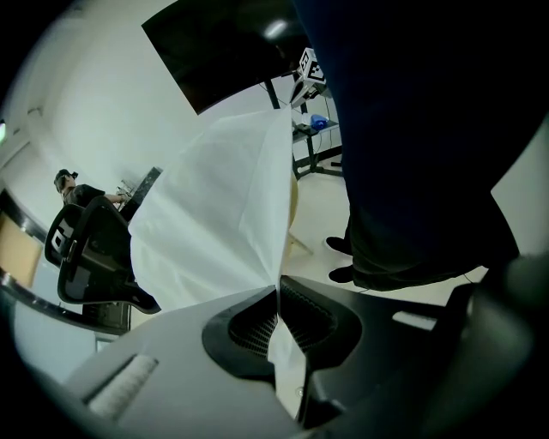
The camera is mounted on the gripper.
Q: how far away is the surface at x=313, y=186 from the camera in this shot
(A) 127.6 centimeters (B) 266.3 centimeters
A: (A)
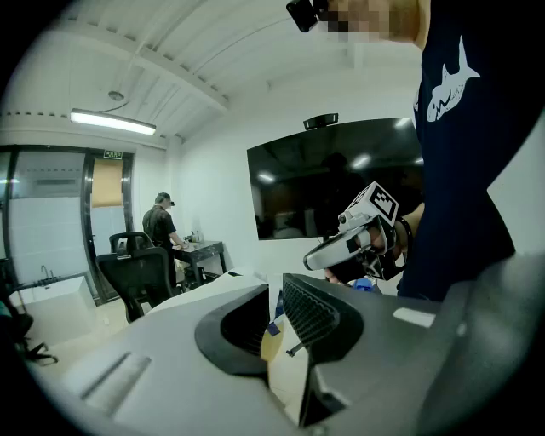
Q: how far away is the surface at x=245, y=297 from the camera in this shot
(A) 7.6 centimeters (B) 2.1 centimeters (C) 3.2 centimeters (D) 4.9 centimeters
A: (A)
